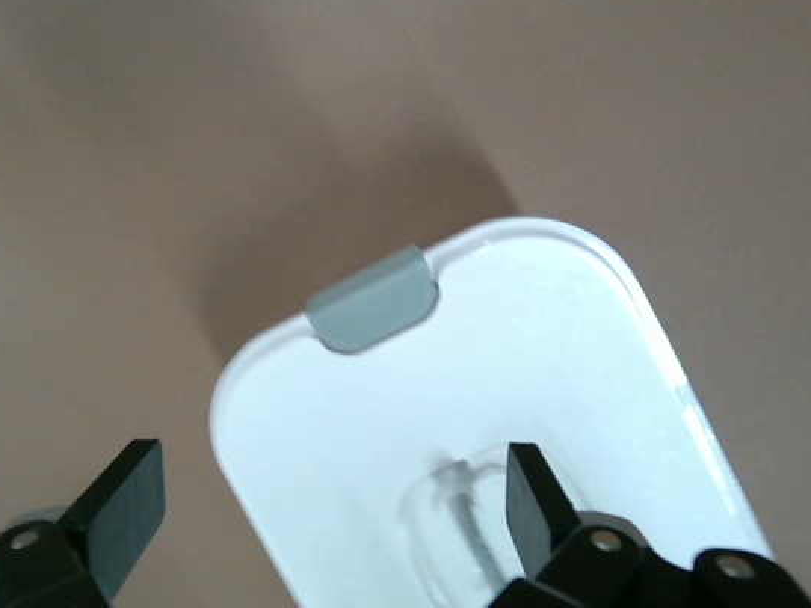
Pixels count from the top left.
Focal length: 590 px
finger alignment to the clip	right: 8 mm / up: 30 mm
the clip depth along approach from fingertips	119 mm
